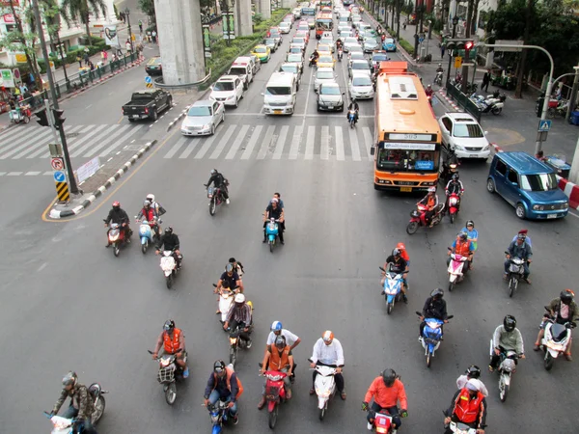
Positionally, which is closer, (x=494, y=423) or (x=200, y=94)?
(x=494, y=423)

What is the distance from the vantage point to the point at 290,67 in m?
36.0

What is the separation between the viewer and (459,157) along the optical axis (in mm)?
21359

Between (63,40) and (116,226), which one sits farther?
(63,40)

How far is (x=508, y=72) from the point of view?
3625cm

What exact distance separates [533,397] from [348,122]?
801 inches

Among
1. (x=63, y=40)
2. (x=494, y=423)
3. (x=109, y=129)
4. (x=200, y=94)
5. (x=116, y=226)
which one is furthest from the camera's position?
(x=63, y=40)

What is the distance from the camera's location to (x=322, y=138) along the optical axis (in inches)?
978

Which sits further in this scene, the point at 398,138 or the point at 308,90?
the point at 308,90

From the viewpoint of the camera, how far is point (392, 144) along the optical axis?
55.1ft

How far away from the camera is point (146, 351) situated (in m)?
10.2

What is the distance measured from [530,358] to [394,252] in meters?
3.52

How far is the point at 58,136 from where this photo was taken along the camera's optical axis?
85.9 ft

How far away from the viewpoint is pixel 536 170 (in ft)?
54.1

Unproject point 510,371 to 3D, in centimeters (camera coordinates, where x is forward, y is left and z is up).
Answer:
(879, -394, -277)

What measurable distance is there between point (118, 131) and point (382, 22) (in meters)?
60.9

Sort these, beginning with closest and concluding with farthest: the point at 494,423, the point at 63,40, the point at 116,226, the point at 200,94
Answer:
the point at 494,423, the point at 116,226, the point at 200,94, the point at 63,40

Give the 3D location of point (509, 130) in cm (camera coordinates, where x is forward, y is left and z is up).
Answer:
(2631, -1175, 462)

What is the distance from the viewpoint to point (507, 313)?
11352 millimetres

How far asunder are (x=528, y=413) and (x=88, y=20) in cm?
5961

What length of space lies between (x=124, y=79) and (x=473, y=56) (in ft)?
97.5

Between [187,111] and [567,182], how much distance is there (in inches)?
778

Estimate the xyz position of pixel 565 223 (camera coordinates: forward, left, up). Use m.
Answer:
(16.03, -9.02, -0.20)
